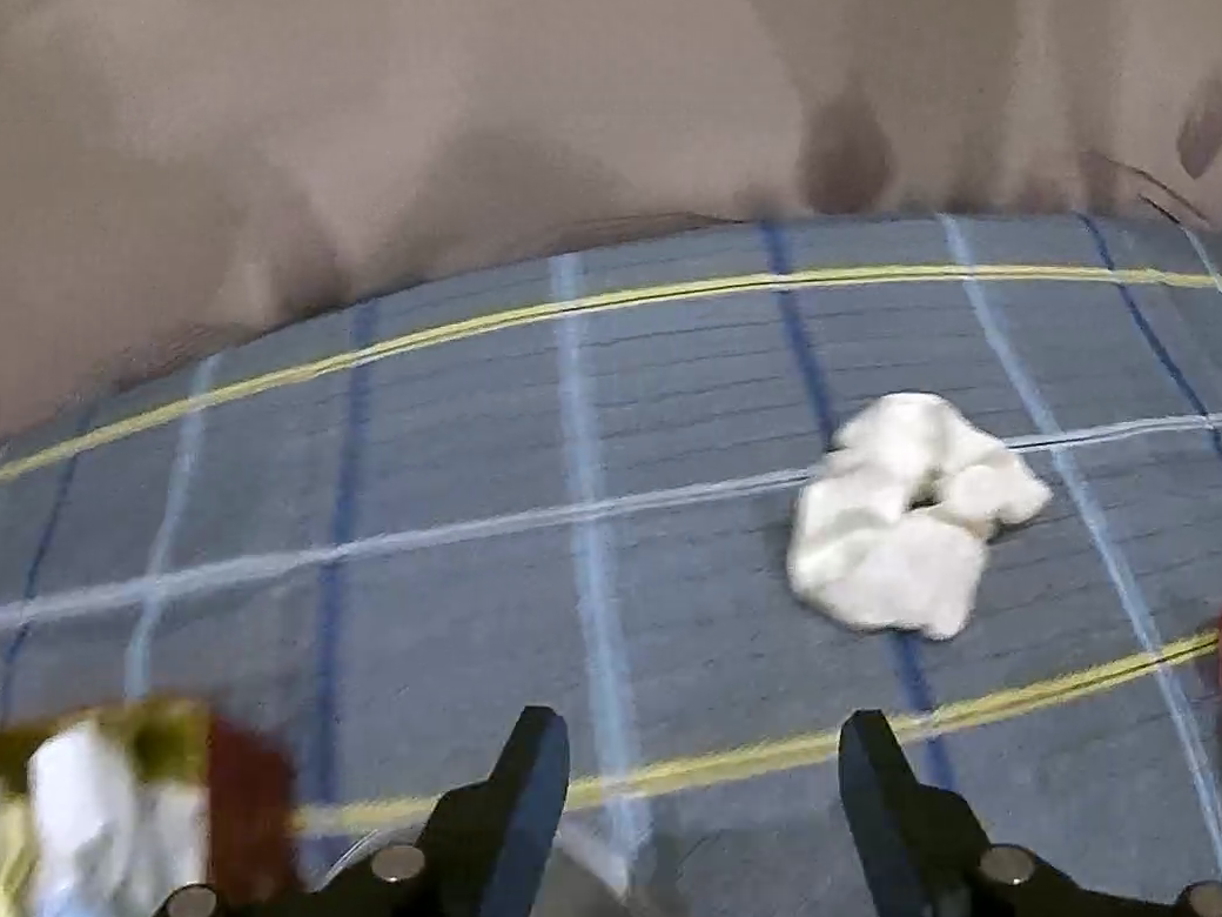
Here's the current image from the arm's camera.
The white cloth at (892, 528) is approximately 7 centimetres in width.
The range from the camera to the white cloth at (892, 528) is 25 centimetres.
